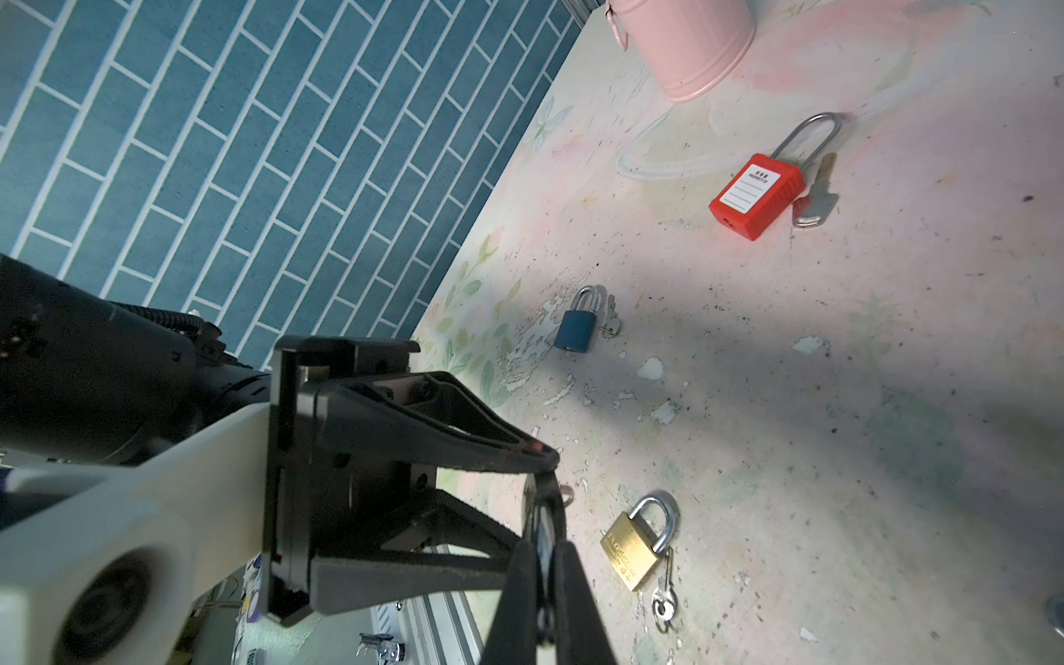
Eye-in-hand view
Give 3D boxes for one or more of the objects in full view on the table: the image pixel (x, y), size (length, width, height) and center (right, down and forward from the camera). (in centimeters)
red padlock: [766, 185], [9.0, 3.5, 2.1], [17.2, -9.9, 25.8] cm

